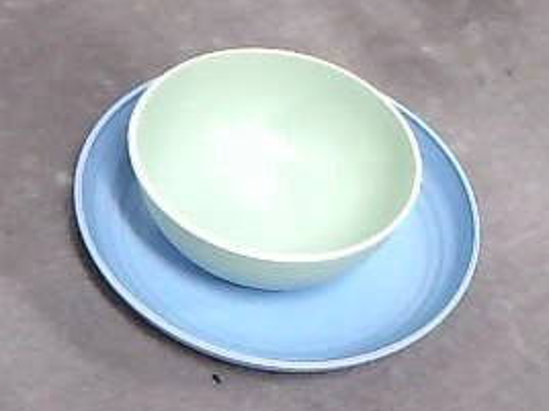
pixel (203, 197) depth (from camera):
48.7 cm
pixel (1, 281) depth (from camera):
43.7 cm
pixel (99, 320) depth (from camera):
43.0 cm
